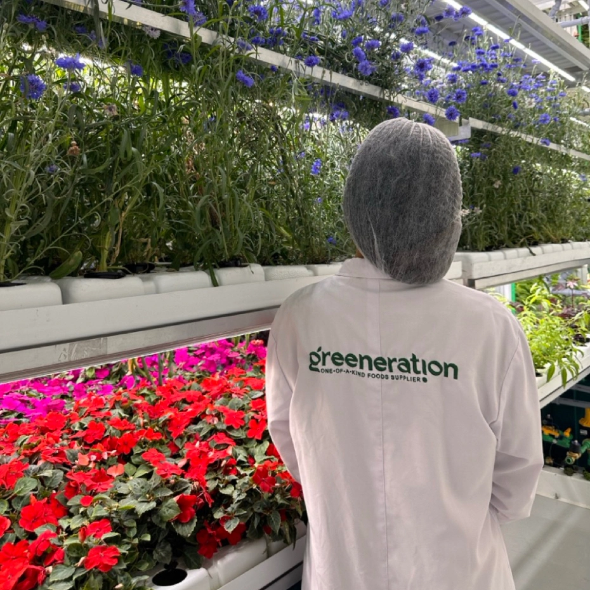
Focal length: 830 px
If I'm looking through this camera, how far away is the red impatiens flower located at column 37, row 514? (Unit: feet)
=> 4.4
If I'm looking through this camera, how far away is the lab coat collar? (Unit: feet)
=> 4.5
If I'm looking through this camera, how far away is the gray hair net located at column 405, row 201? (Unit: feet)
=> 4.2
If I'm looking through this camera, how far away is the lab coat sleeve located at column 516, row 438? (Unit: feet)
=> 4.5
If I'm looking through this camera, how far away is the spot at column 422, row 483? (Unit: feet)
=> 4.4
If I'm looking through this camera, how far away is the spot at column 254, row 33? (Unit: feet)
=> 4.9
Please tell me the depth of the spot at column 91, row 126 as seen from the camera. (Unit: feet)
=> 4.0
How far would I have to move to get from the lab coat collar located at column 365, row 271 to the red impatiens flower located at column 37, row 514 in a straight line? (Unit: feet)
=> 2.2
